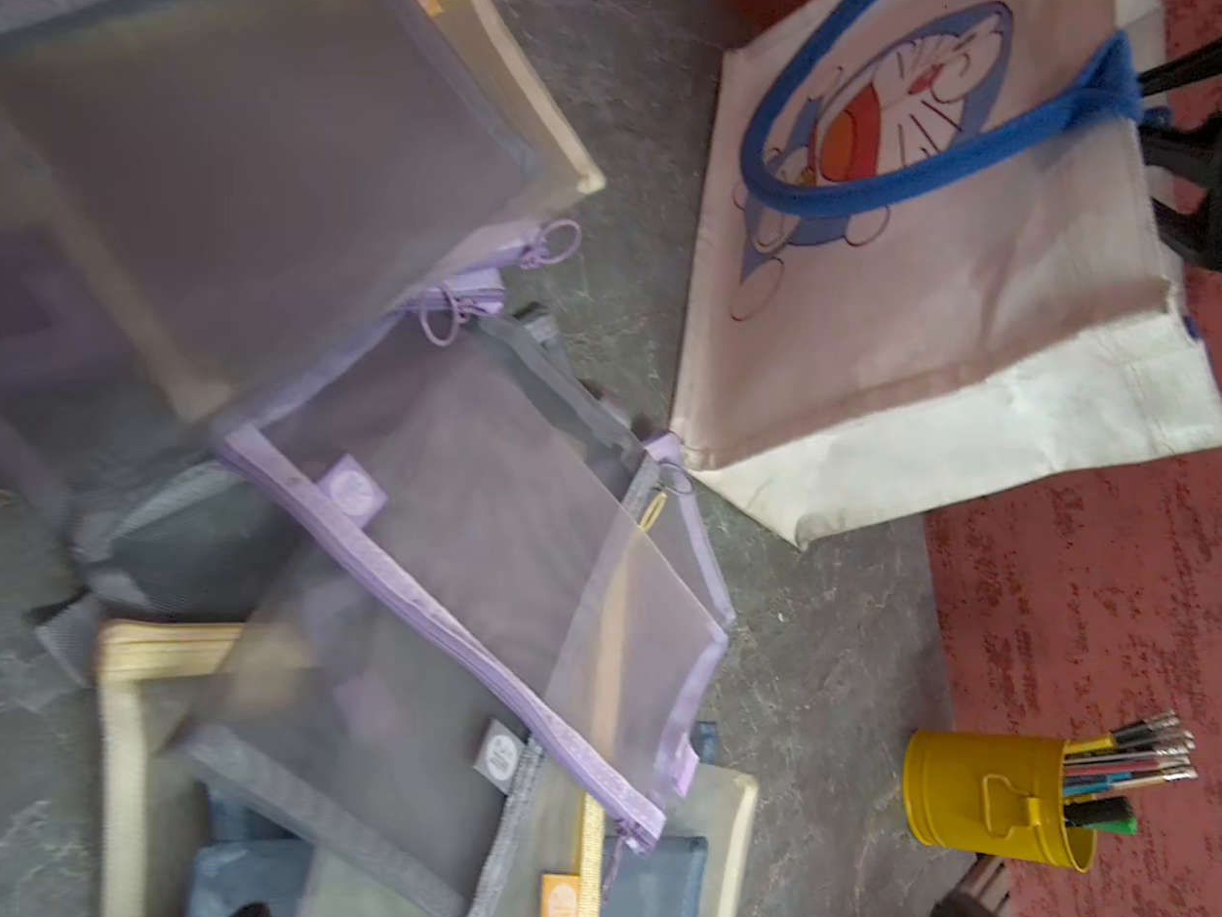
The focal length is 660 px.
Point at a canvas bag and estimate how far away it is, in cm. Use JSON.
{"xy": [948, 345], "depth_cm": 29.6}
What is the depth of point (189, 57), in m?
0.21
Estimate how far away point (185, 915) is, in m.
0.21
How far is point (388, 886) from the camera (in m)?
0.21
